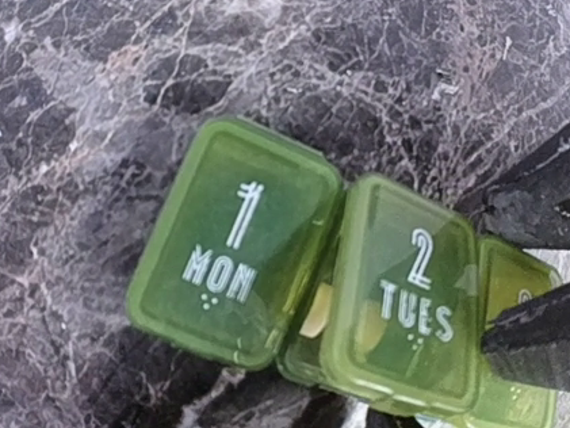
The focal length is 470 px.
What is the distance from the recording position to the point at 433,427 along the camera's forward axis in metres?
0.113

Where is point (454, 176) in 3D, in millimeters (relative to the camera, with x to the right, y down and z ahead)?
(44, -9, 116)

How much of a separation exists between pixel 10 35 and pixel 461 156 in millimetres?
118

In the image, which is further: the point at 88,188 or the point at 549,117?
the point at 549,117

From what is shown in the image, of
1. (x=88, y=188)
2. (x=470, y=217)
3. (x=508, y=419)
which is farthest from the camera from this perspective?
(x=470, y=217)

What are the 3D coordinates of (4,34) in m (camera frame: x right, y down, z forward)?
(-0.067, -0.042, 0.091)

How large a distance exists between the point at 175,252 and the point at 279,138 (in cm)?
2.7

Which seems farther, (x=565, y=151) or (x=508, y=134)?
(x=508, y=134)

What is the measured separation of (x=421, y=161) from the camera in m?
0.114

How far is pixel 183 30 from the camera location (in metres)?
0.101

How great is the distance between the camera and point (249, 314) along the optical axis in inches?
3.05

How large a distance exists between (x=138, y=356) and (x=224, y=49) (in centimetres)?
7.3

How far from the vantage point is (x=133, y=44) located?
0.324 feet

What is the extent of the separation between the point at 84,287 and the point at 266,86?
6.2 cm

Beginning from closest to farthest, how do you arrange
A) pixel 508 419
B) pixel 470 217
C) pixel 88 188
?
pixel 508 419, pixel 88 188, pixel 470 217

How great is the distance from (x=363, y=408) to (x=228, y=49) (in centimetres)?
9.3

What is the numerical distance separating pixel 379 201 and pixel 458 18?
0.074 metres

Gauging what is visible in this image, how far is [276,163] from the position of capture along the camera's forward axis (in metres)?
0.080

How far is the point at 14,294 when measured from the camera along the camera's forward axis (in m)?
0.091

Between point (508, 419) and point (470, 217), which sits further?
point (470, 217)

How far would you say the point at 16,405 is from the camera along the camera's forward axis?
0.090m

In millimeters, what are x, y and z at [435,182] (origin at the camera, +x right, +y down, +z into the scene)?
(38, -8, 115)

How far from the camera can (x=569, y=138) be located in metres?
0.075
